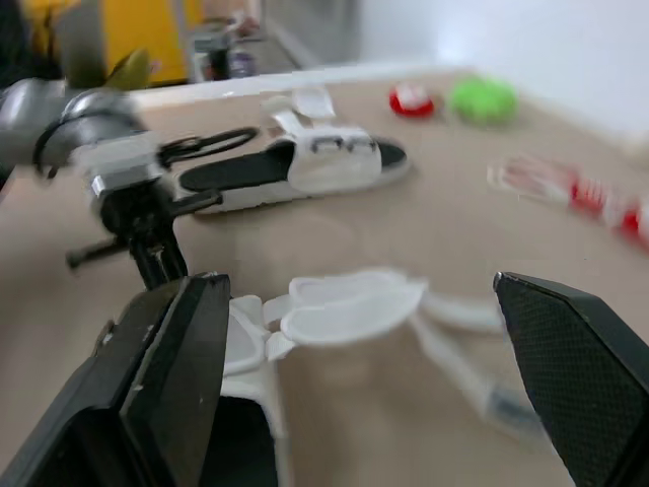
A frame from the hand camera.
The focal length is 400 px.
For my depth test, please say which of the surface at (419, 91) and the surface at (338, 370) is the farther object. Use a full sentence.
For the surface at (419, 91) versus the surface at (338, 370), the deeper object is the surface at (419, 91).

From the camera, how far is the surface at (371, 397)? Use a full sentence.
From the lens, the surface at (371, 397) is about 249 mm away.

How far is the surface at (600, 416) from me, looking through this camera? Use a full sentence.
The distance from the camera to the surface at (600, 416) is 64 mm.

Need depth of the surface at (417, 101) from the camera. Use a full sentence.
The range from the camera to the surface at (417, 101) is 574 mm.

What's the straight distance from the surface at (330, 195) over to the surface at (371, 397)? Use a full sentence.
The actual distance between the surface at (330, 195) and the surface at (371, 397) is close to 251 mm.

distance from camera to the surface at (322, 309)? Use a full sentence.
The z-distance from the camera to the surface at (322, 309) is 223 mm.

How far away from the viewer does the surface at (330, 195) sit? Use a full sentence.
In this image, the depth of the surface at (330, 195) is roughly 447 mm.

